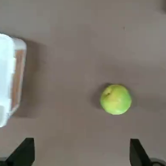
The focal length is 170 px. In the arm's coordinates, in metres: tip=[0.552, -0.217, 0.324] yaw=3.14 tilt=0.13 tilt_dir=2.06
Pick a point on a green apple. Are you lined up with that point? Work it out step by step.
Green apple: at (115, 99)
Spot straight below the gripper: (83, 78)
Offset right in the image ≈ 0.080 m
Offset up in the image ≈ -0.046 m
Image right, in the arm's axes = (cos(yaw), sin(yaw)) = (cos(3.14), sin(3.14)) = (-1.000, 0.002)
Image up, in the arm's axes = (-sin(yaw), cos(yaw)) = (-0.002, -1.000)
Move = offset right × image right + offset up × image up = 0.080 × (-1.000, 0.002) + (-0.046) × (-0.002, -1.000) = (-0.080, 0.046) m
New position = tip + move = (0.552, -0.217) + (-0.080, 0.046) = (0.472, -0.171) m
Distance to move = √((-0.080)² + 0.046²) = 0.092 m
Lined up (within 0.02 m)? 0.092 ≥ 0.02, so no
